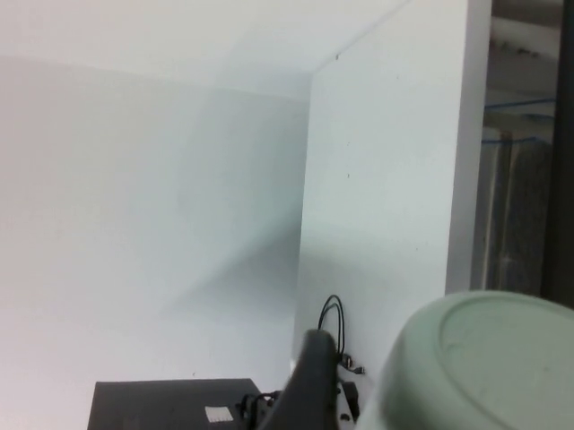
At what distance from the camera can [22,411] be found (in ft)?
3.24

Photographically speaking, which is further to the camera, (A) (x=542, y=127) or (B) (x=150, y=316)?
(B) (x=150, y=316)

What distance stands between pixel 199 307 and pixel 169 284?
7.8 cm

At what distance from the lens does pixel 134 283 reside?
1060 millimetres

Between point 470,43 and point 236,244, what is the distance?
2.111 ft

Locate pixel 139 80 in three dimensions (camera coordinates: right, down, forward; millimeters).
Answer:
(-276, -279, 1069)

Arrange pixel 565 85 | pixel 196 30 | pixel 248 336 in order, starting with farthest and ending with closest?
pixel 248 336, pixel 196 30, pixel 565 85

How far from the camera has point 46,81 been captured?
101.1cm

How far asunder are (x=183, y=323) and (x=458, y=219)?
25.42 inches

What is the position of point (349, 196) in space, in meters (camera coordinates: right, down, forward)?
(0.119, -0.043, 0.930)

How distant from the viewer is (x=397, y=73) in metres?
0.77

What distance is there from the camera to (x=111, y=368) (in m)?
1.04

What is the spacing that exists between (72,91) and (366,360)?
0.72 metres

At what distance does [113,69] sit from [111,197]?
0.26m

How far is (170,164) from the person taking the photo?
1.09 meters

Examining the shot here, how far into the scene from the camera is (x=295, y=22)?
83.8 centimetres

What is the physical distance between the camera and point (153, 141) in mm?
1076

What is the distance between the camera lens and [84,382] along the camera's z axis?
1024mm

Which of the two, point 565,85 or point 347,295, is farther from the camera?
point 347,295

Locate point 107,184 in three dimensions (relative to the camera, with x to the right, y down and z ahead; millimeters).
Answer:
(-332, -71, 1045)

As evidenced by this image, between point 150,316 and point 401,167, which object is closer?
point 401,167

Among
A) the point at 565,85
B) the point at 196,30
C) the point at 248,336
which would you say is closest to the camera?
the point at 565,85

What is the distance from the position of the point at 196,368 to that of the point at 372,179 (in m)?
0.54
